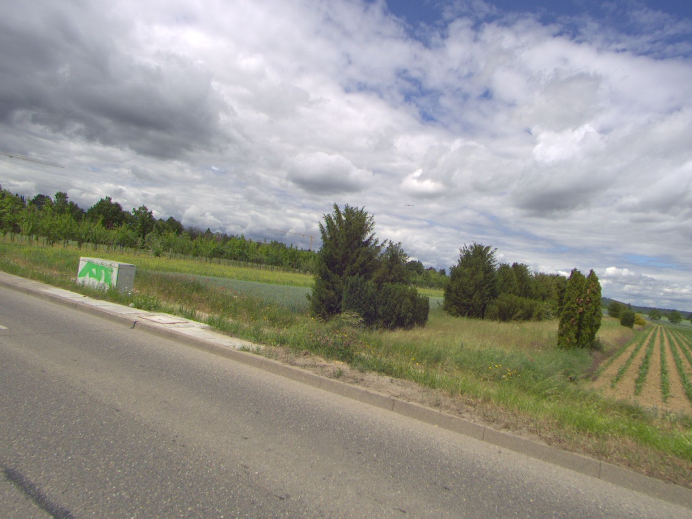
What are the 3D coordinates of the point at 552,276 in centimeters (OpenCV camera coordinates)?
(2704, 211, 5476)

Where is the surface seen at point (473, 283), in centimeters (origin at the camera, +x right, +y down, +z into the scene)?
(920, 164, 3014)

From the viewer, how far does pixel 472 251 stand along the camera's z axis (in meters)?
33.0

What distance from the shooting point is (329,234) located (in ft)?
63.0

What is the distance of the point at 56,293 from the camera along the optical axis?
9757mm

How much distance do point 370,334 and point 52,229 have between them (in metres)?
53.0

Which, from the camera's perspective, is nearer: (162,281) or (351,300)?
(351,300)

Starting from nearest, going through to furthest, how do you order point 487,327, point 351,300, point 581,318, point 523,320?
point 351,300 → point 581,318 → point 487,327 → point 523,320

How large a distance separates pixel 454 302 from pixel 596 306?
1068 centimetres

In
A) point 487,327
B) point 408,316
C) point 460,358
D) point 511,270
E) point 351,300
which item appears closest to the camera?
point 460,358

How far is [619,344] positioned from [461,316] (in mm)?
12923

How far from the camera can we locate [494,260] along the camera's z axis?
106 ft

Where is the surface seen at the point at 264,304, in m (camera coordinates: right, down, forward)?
(-3.55, 1.88, 18.82)

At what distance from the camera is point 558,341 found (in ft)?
65.1

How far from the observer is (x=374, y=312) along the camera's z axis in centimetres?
1707

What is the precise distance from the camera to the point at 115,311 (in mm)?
8279

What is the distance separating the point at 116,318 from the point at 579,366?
1419 centimetres

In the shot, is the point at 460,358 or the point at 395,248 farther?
the point at 395,248

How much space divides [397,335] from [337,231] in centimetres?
574

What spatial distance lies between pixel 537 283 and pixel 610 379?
3388 cm

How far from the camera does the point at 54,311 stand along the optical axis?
8166 mm

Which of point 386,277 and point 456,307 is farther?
point 456,307

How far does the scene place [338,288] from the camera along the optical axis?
1835 cm
